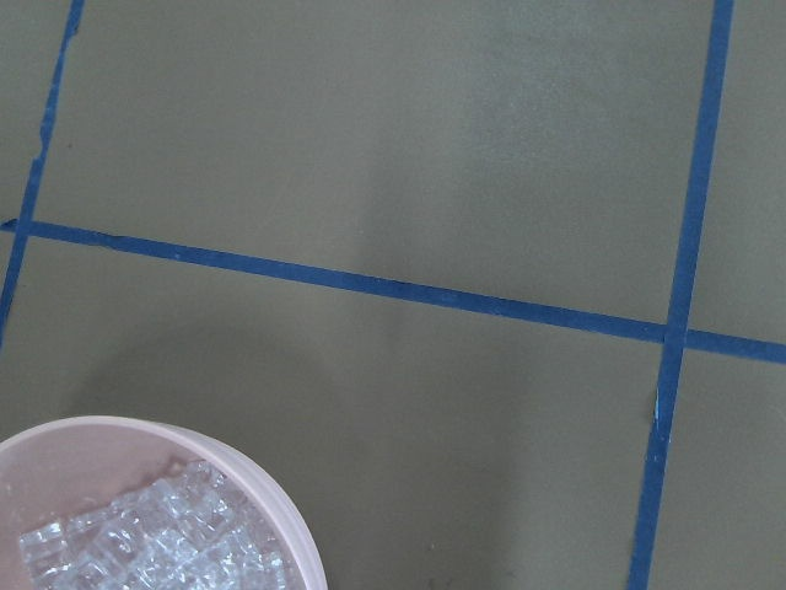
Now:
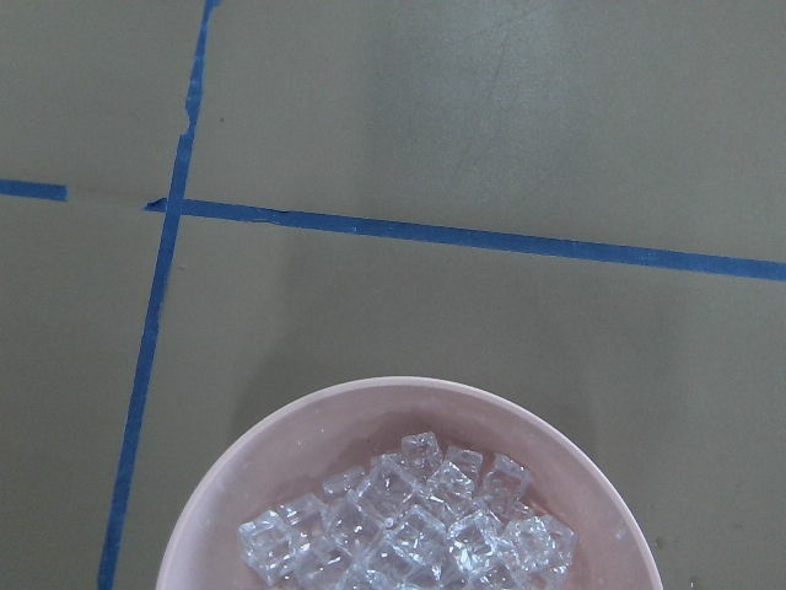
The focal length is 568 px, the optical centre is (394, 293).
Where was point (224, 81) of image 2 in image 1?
[74, 109]
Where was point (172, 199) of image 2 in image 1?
[22, 220]
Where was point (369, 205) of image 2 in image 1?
[192, 234]
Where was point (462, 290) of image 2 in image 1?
[270, 321]
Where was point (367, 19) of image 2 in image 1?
[206, 50]
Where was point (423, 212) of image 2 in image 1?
[241, 242]
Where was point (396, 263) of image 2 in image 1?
[212, 292]
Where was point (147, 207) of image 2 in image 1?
[2, 226]
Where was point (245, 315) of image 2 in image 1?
[75, 333]
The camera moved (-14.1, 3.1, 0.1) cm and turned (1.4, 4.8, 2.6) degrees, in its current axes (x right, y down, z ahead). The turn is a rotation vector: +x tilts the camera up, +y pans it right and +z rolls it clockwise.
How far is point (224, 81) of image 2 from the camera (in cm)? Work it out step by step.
Same point in image 1: (74, 109)
Lens distortion: small
Corrected for the turn = (74, 109) rotated by (-1.4, -4.8, -2.6) degrees = (3, 131)
Shift in x = 3 - 224 = -221 px
Pixels from centre = 3 - 394 = -391 px
Depth = (focal length × move right - pixels from centre × move ahead) / shift = (568 × (-14.1) - (-391) × 0.1) / (-221) = (-8008.8 - (-39.1)) / (-221) = -7969.7 / (-221) = 36.1 cm
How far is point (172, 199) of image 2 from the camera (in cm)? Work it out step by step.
Same point in image 1: (22, 220)
Lens distortion: small
Corrected for the turn = (22, 220) rotated by (-1.4, -4.8, -2.6) degrees = (-52, 249)
Shift in x = -52 - 172 = -224 px
Pixels from centre = -52 - 394 = -446 px
Depth = (focal length × move right - pixels from centre × move ahead) / shift = (568 × (-14.1) - (-446) × 0.1) / (-224) = (-8008.8 - (-44.6)) / (-224) = -7964.2 / (-224) = 35.6 cm
